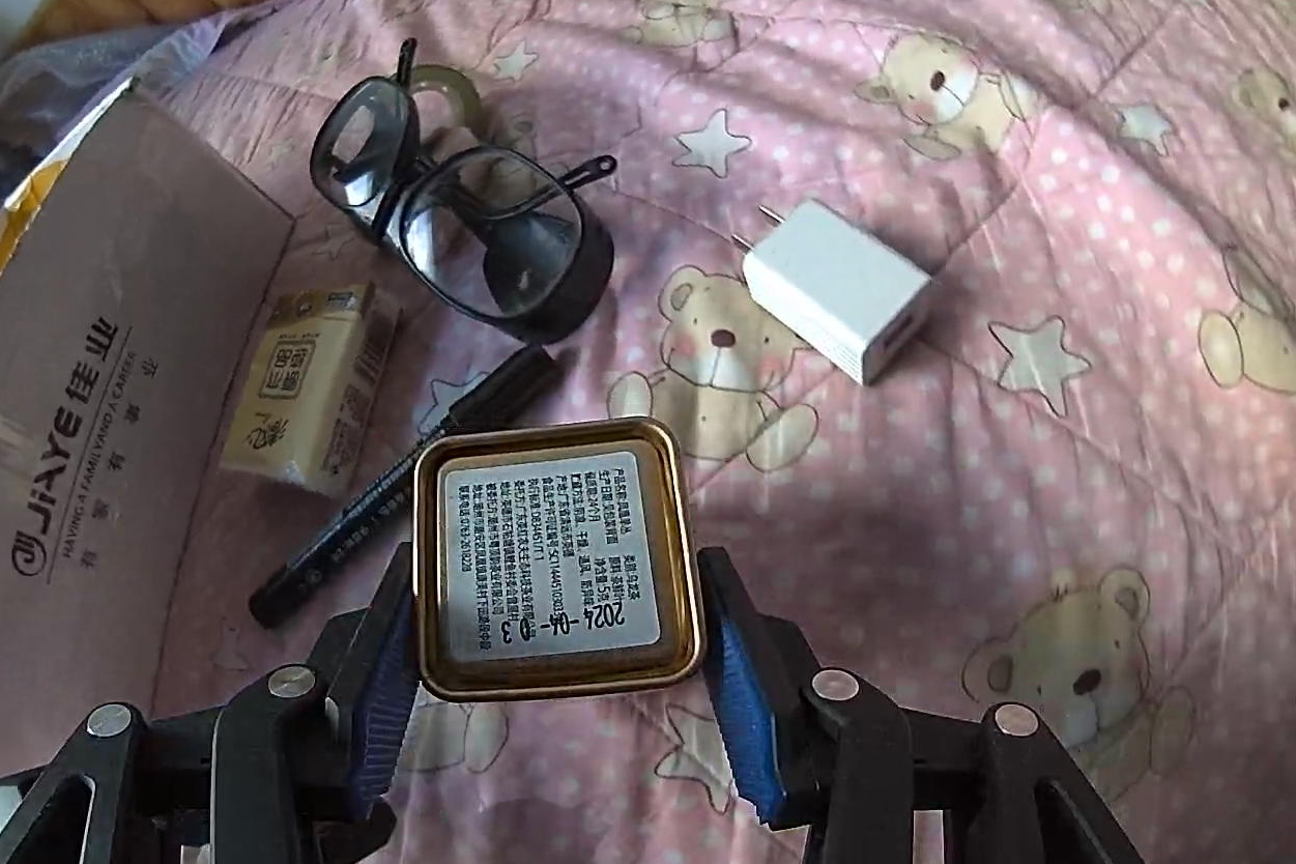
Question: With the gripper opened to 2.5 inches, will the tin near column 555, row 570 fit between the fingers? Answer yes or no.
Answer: yes

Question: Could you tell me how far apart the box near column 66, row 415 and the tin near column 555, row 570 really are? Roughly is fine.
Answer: about 8 inches

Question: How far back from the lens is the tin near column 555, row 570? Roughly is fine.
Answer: about 4 inches

